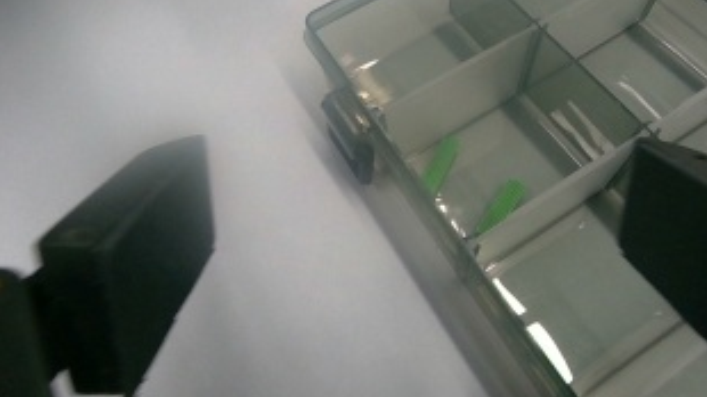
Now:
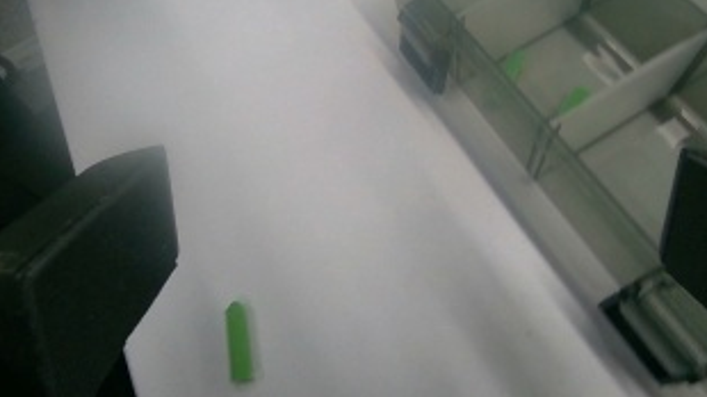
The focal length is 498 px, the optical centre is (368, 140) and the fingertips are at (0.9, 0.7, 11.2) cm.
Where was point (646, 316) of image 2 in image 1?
out of view
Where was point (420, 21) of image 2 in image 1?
[343, 112]
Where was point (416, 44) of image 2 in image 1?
[339, 136]
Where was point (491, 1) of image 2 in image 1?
[413, 96]
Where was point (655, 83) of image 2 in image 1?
[587, 185]
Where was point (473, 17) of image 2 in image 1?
[393, 114]
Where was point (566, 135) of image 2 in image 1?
[490, 250]
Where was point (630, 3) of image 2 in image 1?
[565, 88]
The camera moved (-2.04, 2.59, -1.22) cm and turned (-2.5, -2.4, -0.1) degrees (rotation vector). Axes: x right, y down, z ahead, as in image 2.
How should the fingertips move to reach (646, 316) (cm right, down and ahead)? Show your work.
In image 1: out of view, so can't triangulate
Depth by eye ≈ 12.8 cm
Right of the camera = (x − centre x) × depth ÷ focal length = (646 − 368) × 12.8 ÷ 498 = 7.1 cm
Down from the camera = (y − centre y) × depth ÷ focal length = (316 − 140) × 12.8 ÷ 498 = 4.5 cm
Offset = (right, down, depth) − fingertips = (7.1, 4.5, 12.8) − (0.9, 0.7, 11.2) = (6.2, 3.8, 1.6) cm
Would closing now pinch that exact spot? no
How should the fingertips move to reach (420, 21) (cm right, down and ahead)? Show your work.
In image 1: (343, 112)
Lens distortion: small
Without the rotation = (343, 112) rotated by (2.5, 2.4, 0.1) degrees = (364, 90)
Parallax in y = 90 − 21 = 69 px
Pixels from centre = 90 − 140 = -50 px
Depth = (focal length × move down − pixels from centre × move ahead) ÷ parallax = (498 × 2.59 − (-50) × (-1.22)) ÷ 69 = (1289.82 − 61) ÷ 69 = 1228.82 ÷ 69 = 17.8 cm
Right of the camera = (x − centre x) × depth ÷ focal length = (420 − 368) × 17.8 ÷ 498 = 1.9 cm
Down from the camera = (y − centre y) × depth ÷ focal length = (21 − 140) × 17.8 ÷ 498 = -4.3 cm
Offset = (right, down, depth) − fingertips = (1.9, -4.3, 17.8) − (0.9, 0.7, 11.2) = (1.0, -5.0, 6.6) cm
Would closing now pinch that exact spot? no
